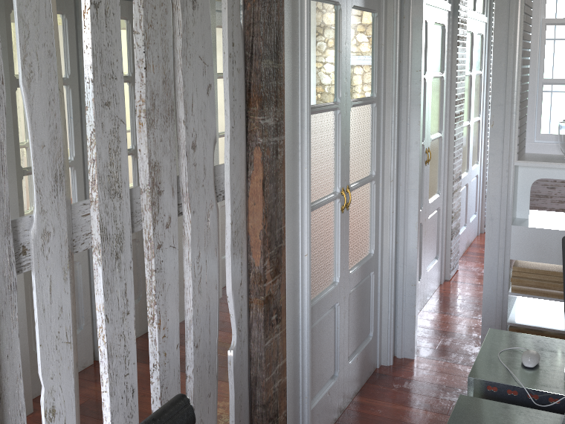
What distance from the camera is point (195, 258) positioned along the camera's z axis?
2007mm

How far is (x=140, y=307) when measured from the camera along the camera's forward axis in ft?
14.0

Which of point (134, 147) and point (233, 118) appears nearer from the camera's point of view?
point (233, 118)

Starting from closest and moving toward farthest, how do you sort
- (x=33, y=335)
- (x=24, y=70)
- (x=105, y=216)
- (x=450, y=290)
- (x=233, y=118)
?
1. (x=24, y=70)
2. (x=105, y=216)
3. (x=233, y=118)
4. (x=33, y=335)
5. (x=450, y=290)

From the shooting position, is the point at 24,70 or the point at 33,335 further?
the point at 33,335

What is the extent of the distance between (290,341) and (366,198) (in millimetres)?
1093

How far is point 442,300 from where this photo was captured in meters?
4.81

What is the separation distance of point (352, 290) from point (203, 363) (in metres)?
1.38

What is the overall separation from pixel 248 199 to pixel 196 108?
1.50 ft

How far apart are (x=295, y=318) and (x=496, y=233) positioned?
1461mm

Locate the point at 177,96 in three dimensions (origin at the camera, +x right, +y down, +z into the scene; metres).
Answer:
(-0.30, -0.33, 1.86)

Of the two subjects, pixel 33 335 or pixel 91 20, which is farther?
pixel 33 335

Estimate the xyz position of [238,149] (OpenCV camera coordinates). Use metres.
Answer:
(-0.15, -0.20, 2.17)

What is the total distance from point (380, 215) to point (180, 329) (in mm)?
1612

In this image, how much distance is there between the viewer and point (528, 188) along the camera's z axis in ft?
11.7

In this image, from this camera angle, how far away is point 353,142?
3176 mm

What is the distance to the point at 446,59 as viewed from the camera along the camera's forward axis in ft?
15.5

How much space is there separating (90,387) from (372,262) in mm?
1648

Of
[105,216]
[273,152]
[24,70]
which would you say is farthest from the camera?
[273,152]

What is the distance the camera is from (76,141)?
3.61 m

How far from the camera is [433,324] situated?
4.38m

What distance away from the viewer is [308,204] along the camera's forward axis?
255 cm

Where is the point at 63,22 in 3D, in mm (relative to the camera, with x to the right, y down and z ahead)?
(-1143, -989, 3447)
